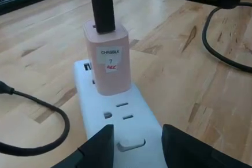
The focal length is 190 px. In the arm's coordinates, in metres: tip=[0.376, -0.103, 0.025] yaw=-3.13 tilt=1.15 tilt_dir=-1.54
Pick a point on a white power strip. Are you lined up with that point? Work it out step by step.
White power strip: pixel (123, 120)
Spot straight below the gripper: (138, 136)
Gap right in the picture ≈ -0.009 m
Gap up in the picture ≈ 0.013 m
Picture right, in the arm's axes = (cos(yaw), sin(yaw)) = (cos(-3.13), sin(-3.13)) = (-1.000, -0.012)
Picture up, in the arm's axes = (-sin(yaw), cos(yaw)) = (0.012, -1.000)
Move = gap right × picture right + gap up × picture up = -0.009 × (-1.000, -0.012) + 0.013 × (0.012, -1.000) = (0.009, -0.013) m
New position = tip + move = (0.376, -0.103) + (0.009, -0.013) = (0.385, -0.116) m
Distance to move = √(0.009² + (-0.013)²) = 0.016 m
Lined up (within 0.02 m)? 0.016 < 0.02, so yes
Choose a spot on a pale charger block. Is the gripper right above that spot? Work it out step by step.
Pale charger block: pixel (108, 68)
Spot straight below the gripper: (138, 136)
Gap right in the picture ≈ -0.019 m
Gap up in the picture ≈ 0.041 m
Picture right, in the arm's axes = (cos(yaw), sin(yaw)) = (cos(-3.13), sin(-3.13)) = (-1.000, -0.012)
Picture up, in the arm's axes = (-sin(yaw), cos(yaw)) = (0.012, -1.000)
Move = gap right × picture right + gap up × picture up = -0.019 × (-1.000, -0.012) + 0.041 × (0.012, -1.000) = (0.019, -0.041) m
New position = tip + move = (0.376, -0.103) + (0.019, -0.041) = (0.395, -0.144) m
Distance to move = √(0.019² + (-0.041)²) = 0.045 m
Lined up (within 0.02 m)? 0.045 ≥ 0.02, so no
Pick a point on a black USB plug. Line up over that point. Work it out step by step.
Black USB plug: pixel (103, 11)
Spot straight below the gripper: (138, 136)
Gap right in the picture ≈ -0.019 m
Gap up in the picture ≈ 0.055 m
Picture right, in the arm's axes = (cos(yaw), sin(yaw)) = (cos(-3.13), sin(-3.13)) = (-1.000, -0.012)
Picture up, in the arm's axes = (-sin(yaw), cos(yaw)) = (0.012, -1.000)
Move = gap right × picture right + gap up × picture up = -0.019 × (-1.000, -0.012) + 0.055 × (0.012, -1.000) = (0.020, -0.055) m
New position = tip + move = (0.376, -0.103) + (0.020, -0.055) = (0.396, -0.158) m
Distance to move = √(0.020² + (-0.055)²) = 0.059 m
Lined up already (within 0.02 m)? 0.059 ≥ 0.02, so no
